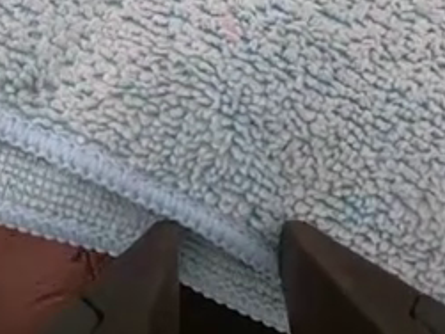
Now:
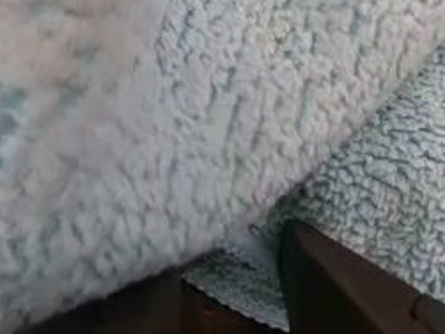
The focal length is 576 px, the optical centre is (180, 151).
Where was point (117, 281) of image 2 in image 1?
moved
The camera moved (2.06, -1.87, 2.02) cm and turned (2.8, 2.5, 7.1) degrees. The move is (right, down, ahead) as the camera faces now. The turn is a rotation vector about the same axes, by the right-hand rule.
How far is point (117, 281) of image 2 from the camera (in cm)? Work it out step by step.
Match in image 1: it moved, so can't triangulate
Depth by eye ≈ 7.8 cm
